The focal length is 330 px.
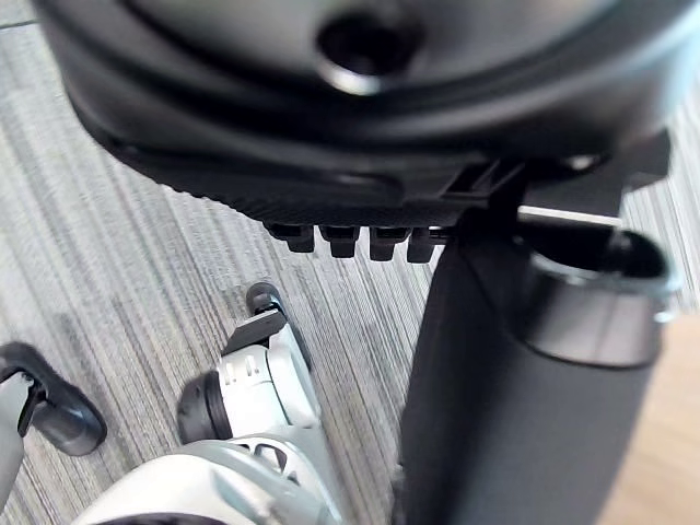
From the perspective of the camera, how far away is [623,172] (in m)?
0.048

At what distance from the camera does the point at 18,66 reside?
46.9 cm

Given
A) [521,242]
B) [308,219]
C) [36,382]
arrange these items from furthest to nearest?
[36,382] > [308,219] > [521,242]

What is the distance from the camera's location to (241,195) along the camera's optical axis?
6.1cm

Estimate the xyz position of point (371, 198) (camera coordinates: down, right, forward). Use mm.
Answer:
(-14, 1, 58)

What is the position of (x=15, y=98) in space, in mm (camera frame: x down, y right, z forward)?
(-269, -518, 468)

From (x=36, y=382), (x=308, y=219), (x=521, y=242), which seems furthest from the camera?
(x=36, y=382)

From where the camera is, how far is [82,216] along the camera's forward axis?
495mm

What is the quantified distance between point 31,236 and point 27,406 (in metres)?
0.245

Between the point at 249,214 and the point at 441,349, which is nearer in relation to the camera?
the point at 441,349

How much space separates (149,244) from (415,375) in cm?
57.8

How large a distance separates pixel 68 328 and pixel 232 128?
624mm

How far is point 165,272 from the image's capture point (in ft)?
1.734

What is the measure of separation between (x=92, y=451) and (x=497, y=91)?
68.1 centimetres

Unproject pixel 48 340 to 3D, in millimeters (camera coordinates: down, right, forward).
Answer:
(91, -470, 483)

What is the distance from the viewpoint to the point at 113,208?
50.7cm

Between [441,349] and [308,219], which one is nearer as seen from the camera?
[441,349]

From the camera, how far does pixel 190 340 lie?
1.764ft

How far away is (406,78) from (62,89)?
69.6cm

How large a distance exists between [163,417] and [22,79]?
1.829 feet

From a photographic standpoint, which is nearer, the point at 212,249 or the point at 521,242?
the point at 521,242

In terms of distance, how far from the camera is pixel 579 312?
4.3 cm

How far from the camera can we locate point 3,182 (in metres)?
0.464
